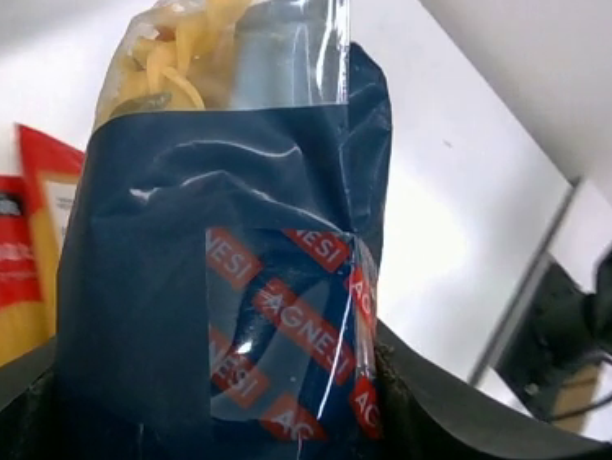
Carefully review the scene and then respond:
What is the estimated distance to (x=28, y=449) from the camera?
0.081 metres

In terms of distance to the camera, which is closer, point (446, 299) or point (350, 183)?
point (350, 183)

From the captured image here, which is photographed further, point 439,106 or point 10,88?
point 439,106

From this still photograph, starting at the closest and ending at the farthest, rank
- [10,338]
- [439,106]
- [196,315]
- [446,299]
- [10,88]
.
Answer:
[196,315] < [10,338] < [10,88] < [446,299] < [439,106]

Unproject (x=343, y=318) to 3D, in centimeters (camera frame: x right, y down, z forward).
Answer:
(0.5, 1.3, 9.5)

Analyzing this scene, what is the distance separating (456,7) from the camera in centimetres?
84.9

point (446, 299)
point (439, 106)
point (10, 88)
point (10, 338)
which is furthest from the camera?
point (439, 106)

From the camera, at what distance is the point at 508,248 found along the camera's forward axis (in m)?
0.747

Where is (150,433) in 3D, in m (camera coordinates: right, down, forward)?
(-0.021, 0.028, 0.085)

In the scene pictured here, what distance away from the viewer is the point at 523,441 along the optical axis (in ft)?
0.229

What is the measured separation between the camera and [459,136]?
783mm

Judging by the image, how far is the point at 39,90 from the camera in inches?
18.92

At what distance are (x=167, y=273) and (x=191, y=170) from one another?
0.63 inches

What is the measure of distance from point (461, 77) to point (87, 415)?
2.674 feet

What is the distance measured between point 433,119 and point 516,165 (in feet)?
0.458

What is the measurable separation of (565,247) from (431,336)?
11.00 inches

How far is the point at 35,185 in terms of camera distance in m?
0.399

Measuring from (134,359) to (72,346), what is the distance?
12 millimetres

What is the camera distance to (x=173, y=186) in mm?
94

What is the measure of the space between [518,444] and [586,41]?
32.76 inches

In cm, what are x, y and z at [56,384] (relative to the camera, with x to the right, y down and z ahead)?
(-3.8, 2.3, 9.4)

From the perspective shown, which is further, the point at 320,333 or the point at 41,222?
the point at 41,222

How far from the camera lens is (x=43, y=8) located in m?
0.513
